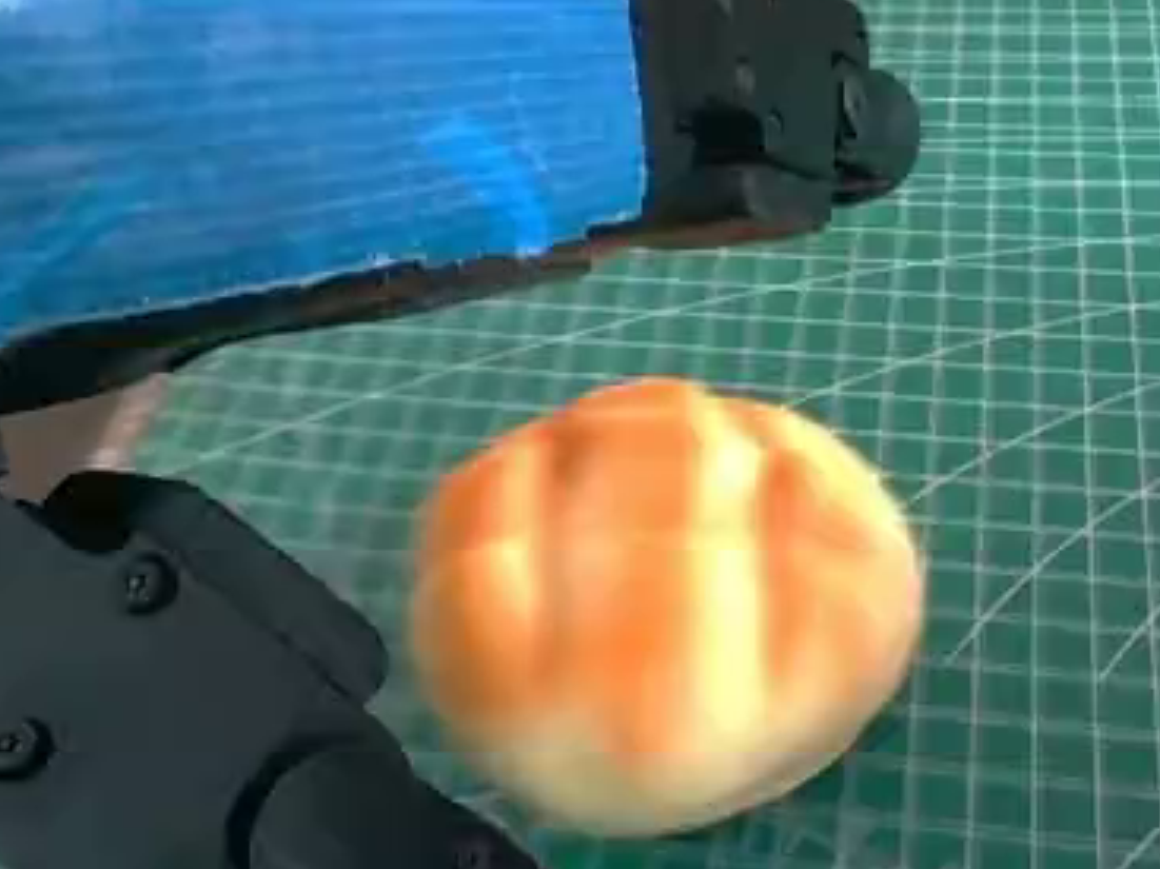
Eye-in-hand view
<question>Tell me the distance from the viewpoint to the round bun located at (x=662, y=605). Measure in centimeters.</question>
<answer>roughly 16.7 cm</answer>
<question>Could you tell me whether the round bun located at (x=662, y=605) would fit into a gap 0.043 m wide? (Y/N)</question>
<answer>N</answer>
